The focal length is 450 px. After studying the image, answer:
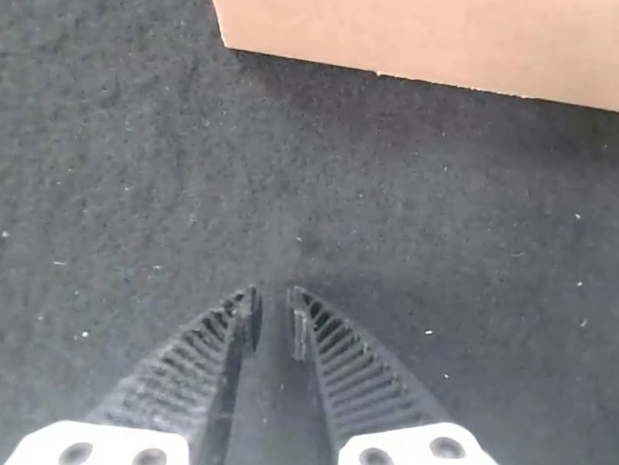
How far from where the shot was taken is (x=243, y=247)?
14.2 centimetres

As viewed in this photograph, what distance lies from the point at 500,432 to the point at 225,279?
0.311ft

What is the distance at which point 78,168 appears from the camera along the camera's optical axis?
142 millimetres

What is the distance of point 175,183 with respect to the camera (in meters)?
0.143

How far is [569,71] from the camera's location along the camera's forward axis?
0.440 ft

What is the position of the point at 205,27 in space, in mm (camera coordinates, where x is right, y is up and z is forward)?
(-34, 67, 149)

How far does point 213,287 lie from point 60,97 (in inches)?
3.08

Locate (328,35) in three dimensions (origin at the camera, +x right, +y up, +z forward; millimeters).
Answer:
(5, 58, 134)

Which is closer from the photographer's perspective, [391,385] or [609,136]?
[391,385]

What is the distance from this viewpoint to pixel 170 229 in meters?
0.141

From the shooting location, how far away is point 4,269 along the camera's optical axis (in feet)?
0.452

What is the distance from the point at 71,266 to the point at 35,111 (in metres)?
0.051

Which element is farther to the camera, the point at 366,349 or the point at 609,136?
the point at 609,136

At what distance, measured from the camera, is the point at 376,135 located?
5.81 inches

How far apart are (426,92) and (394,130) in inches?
0.67

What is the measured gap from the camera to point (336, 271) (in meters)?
0.142

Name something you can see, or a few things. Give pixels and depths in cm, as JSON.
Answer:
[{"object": "box wall", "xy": [418, 35], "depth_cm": 12.8}]
